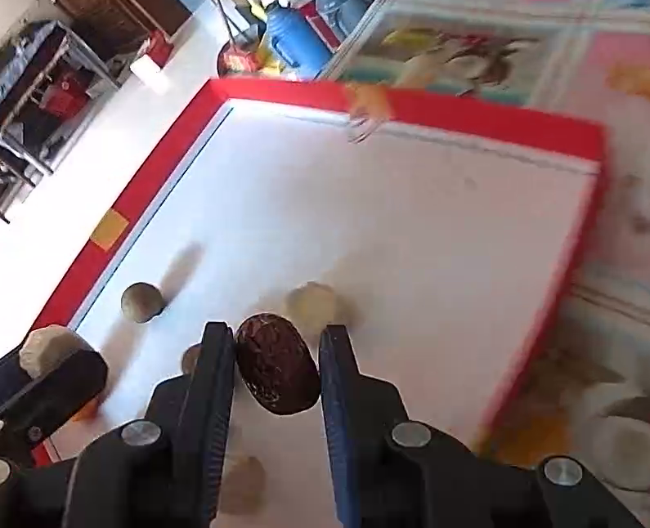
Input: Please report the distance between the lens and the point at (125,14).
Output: about 121.1 inches
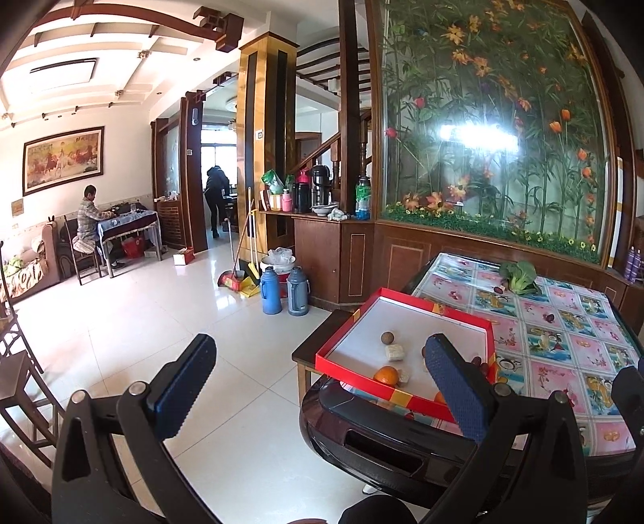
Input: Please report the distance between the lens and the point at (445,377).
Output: about 3.0 inches
